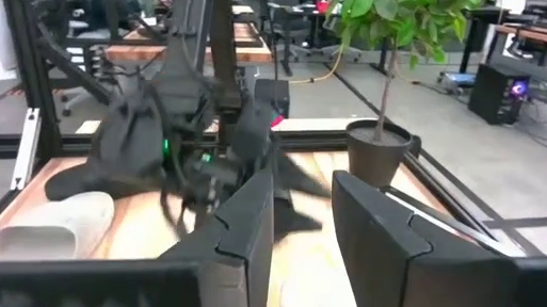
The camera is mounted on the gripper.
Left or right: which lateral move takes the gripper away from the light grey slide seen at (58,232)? Right
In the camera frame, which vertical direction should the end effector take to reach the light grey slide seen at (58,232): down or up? Down
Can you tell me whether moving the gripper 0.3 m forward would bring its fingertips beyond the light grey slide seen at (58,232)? Yes
